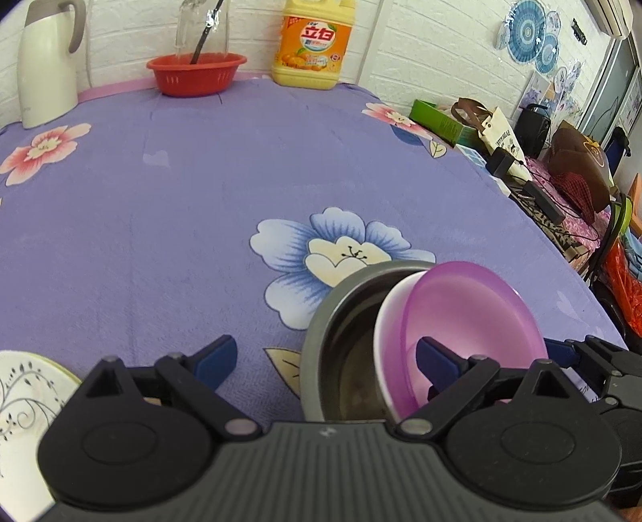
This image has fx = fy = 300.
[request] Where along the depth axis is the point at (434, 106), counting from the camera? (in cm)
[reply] 80.2
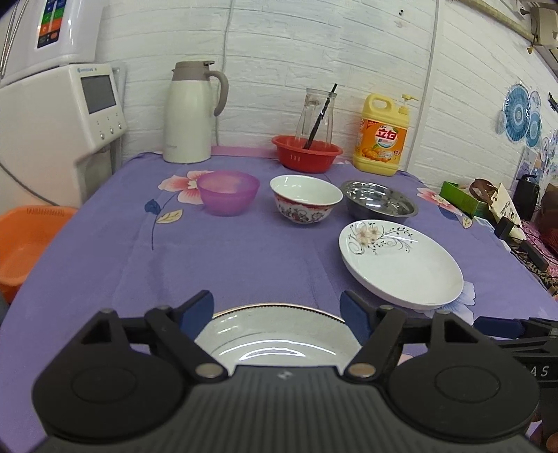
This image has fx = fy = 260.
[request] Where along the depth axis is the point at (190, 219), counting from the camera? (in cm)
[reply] 35.9
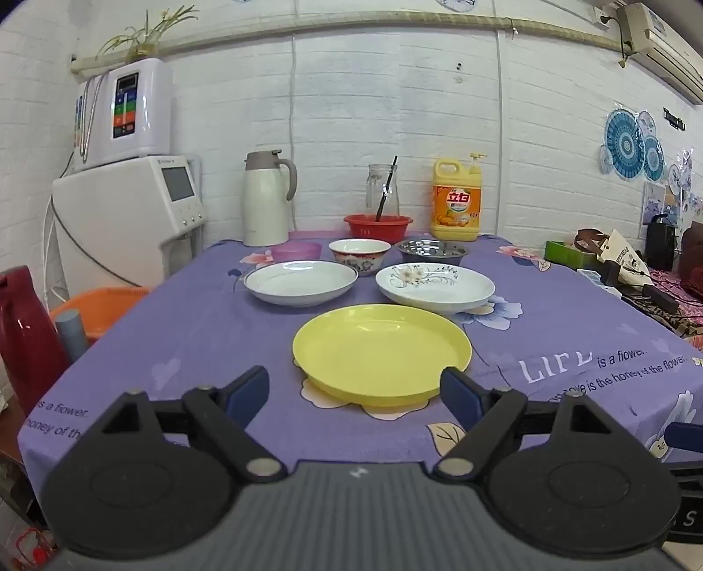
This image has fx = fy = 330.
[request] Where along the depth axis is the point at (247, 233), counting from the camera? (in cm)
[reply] 82.0
